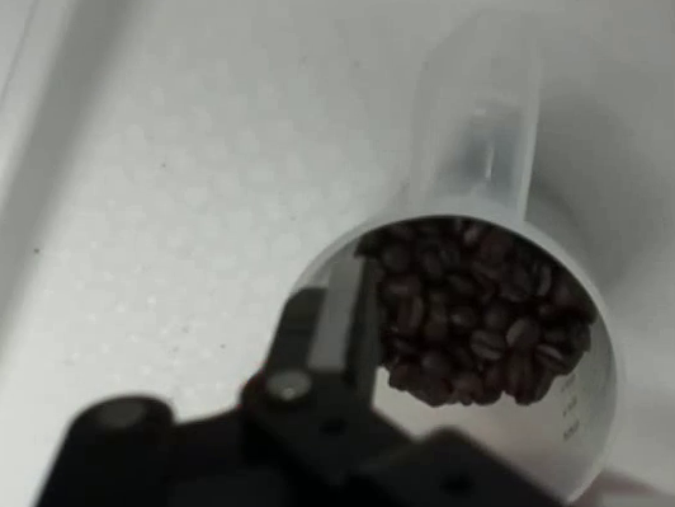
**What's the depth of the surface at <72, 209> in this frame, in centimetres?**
32.3 cm.

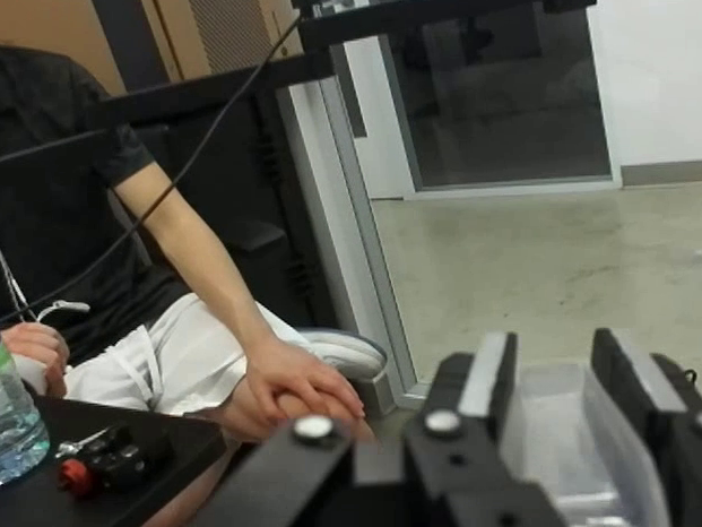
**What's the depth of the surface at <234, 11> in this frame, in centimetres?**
270.9 cm.

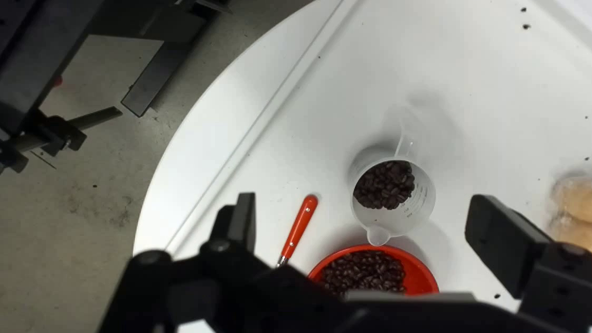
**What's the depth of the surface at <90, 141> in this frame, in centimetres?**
137.8 cm.

